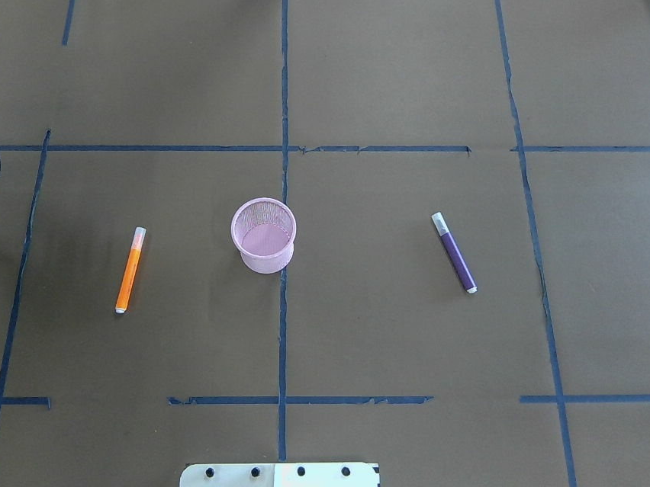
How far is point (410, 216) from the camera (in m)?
0.858
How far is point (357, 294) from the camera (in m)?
0.810
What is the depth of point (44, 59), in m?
0.959
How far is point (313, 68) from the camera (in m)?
0.953
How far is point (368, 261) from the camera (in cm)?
82.9
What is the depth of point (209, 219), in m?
0.853
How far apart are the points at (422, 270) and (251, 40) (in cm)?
51.5
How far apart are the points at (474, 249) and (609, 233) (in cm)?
22.3
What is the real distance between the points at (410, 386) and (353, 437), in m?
0.108
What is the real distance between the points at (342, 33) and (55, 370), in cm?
73.7
